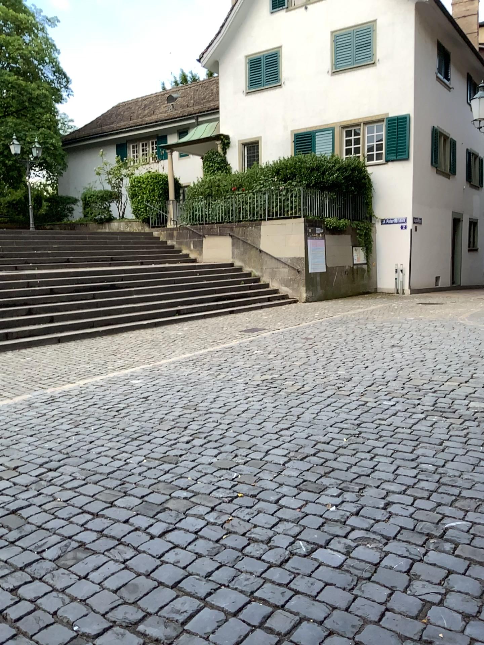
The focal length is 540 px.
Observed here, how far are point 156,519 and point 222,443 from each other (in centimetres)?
114

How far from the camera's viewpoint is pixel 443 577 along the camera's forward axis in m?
2.31

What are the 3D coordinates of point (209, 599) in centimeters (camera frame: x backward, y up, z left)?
(-223, -116, 14)

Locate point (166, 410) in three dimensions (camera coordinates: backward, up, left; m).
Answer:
(-4.95, -0.83, 0.71)

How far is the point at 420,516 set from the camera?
9.20 ft

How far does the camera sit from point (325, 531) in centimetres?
270

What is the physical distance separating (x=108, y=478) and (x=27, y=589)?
114 cm

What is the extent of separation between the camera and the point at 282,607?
215 centimetres

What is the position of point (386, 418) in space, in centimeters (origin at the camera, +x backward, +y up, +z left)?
(-439, -80, -117)

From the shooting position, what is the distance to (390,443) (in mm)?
3838

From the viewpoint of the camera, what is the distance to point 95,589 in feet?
7.66

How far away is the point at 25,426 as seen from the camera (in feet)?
15.5

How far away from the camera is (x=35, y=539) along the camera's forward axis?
2805mm

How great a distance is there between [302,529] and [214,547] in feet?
1.52

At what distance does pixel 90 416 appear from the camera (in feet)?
16.2

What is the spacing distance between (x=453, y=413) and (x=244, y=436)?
1.75 meters
